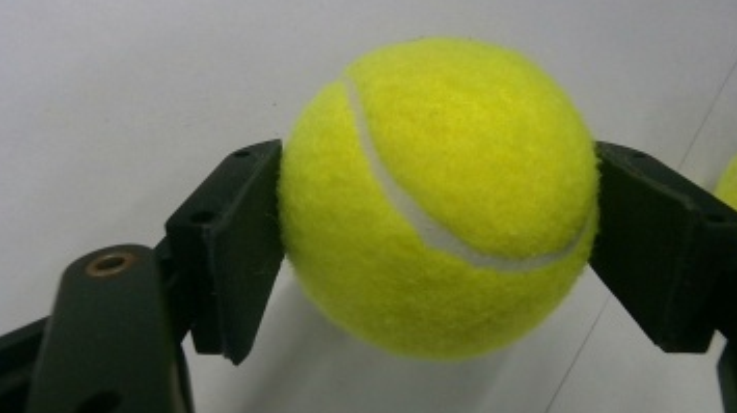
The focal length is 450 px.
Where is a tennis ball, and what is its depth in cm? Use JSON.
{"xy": [439, 169], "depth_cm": 6.2}
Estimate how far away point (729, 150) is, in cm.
19.5
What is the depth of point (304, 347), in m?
0.133
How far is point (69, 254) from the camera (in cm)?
13.1
